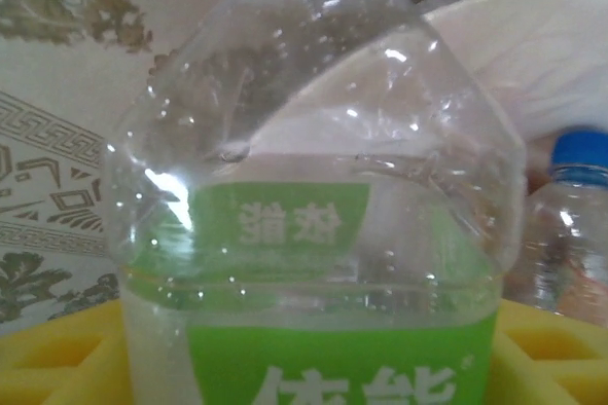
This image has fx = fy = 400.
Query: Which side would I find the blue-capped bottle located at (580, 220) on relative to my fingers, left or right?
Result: right
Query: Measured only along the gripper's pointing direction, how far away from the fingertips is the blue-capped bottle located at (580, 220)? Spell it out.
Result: eight centimetres
